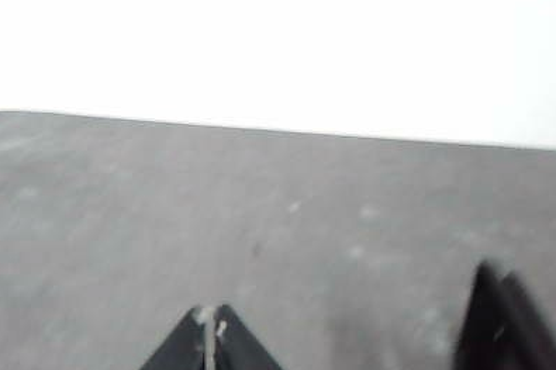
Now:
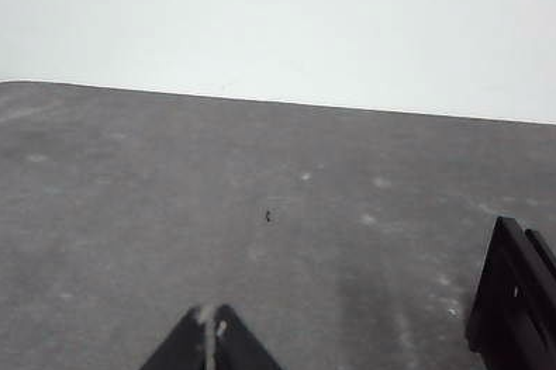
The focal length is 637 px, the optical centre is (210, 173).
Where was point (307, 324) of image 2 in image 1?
[297, 362]
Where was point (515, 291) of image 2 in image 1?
[501, 330]
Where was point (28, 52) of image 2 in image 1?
[19, 83]
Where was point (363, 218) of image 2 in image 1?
[351, 251]
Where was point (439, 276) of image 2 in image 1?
[426, 310]
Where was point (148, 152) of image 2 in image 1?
[138, 184]
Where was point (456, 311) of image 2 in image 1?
[444, 346]
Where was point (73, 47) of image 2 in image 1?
[63, 77]
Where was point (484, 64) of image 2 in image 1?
[468, 91]
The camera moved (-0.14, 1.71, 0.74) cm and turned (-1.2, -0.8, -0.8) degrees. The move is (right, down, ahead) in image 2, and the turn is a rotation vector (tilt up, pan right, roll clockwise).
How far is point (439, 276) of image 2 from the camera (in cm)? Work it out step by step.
Same point in image 1: (426, 310)
Lens distortion: small
Without the rotation = (426, 310) rotated by (1.2, 0.8, 0.8) degrees = (433, 300)
Shift in y = 300 - 276 = 24 px
Pixels from centre = 300 - 173 = 127 px
Depth = (focal length * move down - pixels from centre * move ahead) / shift = (637 * 1.71 - 127 * 0.74) / 24 = (1089.27 - 93.98) / 24 = 995.29 / 24 = 41.5 cm
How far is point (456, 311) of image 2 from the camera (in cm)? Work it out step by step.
Same point in image 1: (444, 346)
Lens distortion: small
Without the rotation = (444, 346) rotated by (1.2, 0.8, 0.8) degrees = (450, 336)
Shift in y = 336 - 311 = 25 px
Pixels from centre = 336 - 173 = 163 px
Depth = (focal length * move down - pixels from centre * move ahead) / shift = (637 * 1.71 - 163 * 0.74) / 25 = (1089.27 - 120.62) / 25 = 968.65 / 25 = 38.7 cm
